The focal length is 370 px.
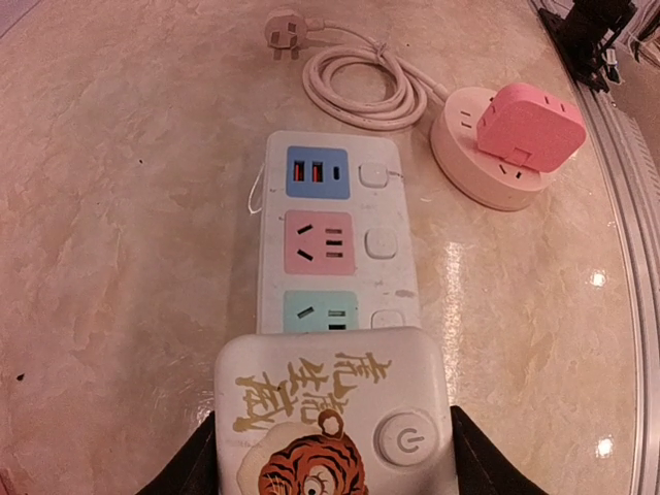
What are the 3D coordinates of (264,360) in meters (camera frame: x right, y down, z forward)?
(-0.015, 0.025, 0.079)

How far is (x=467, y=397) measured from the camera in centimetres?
18.5

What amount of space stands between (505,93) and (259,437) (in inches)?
8.24

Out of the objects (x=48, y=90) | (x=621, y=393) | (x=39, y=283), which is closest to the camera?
(x=39, y=283)

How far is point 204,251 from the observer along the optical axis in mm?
198

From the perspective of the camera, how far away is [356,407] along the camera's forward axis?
7.5 cm

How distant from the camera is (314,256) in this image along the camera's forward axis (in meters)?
0.17

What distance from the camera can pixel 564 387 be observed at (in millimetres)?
195

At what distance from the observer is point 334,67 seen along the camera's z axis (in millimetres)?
275

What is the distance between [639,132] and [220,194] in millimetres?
521

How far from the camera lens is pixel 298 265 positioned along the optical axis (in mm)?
170

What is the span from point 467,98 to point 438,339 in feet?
0.59

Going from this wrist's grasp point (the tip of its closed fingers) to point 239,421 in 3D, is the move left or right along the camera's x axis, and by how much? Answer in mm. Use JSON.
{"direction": "left", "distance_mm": 21}

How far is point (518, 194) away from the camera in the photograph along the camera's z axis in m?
0.23

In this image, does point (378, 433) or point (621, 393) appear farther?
point (621, 393)

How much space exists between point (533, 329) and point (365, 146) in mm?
159

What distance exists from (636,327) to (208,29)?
0.46 m

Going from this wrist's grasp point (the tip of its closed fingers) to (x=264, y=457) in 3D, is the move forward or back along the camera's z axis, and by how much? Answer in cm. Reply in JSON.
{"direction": "back", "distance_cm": 2.5}

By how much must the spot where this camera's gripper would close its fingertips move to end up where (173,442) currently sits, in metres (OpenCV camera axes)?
(-0.080, 0.047, 0.059)

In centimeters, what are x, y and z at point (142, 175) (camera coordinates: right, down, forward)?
(-12.2, -4.7, 21.2)

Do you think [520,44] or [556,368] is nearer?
[556,368]

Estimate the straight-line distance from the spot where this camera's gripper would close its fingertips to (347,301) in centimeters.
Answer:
7.7

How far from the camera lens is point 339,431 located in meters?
0.07

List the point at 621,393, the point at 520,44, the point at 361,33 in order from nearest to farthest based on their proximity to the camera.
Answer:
1. the point at 621,393
2. the point at 361,33
3. the point at 520,44

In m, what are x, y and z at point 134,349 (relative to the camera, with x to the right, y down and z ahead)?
(-0.104, 0.053, 0.169)

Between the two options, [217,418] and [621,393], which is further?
[621,393]

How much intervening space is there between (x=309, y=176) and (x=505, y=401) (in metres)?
0.17
